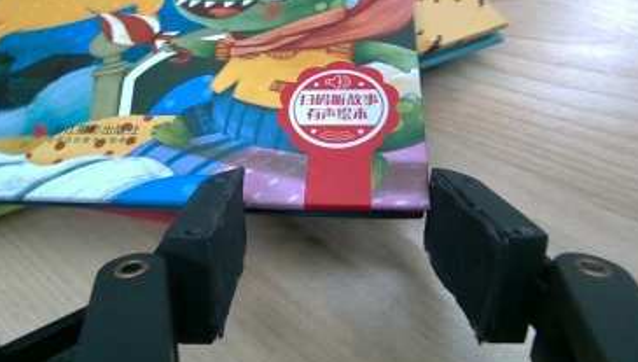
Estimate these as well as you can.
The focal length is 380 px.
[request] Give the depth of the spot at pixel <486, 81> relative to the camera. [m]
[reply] Approx. 0.155 m.
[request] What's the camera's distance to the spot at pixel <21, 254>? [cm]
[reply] Approx. 13.4 cm.
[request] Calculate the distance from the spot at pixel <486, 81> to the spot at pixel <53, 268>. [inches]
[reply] Approx. 7.0 in.
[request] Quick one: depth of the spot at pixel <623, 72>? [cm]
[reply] Approx. 15.0 cm.
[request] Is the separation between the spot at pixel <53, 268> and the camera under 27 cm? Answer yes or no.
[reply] Yes.
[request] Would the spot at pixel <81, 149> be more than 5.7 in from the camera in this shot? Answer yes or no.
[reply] No.
